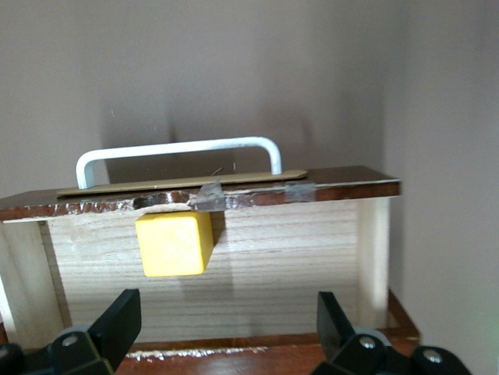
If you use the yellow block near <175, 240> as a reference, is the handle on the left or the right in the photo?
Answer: Left
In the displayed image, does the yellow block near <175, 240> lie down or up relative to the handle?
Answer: Down
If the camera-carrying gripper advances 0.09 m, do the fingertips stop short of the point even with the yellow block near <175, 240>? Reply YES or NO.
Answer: NO
